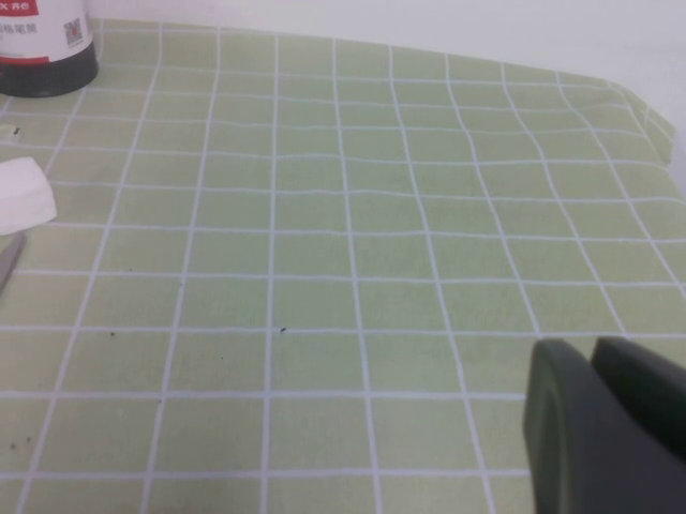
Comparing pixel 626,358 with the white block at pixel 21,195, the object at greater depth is the white block at pixel 21,195.
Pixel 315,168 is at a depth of 14.3 in.
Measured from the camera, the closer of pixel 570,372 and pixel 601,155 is pixel 570,372.
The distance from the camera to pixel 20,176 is 12.1 in.
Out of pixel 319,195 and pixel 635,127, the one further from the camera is pixel 635,127.
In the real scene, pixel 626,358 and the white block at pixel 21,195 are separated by 11.0 in, point to point.
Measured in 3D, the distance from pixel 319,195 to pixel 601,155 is 7.2 in.
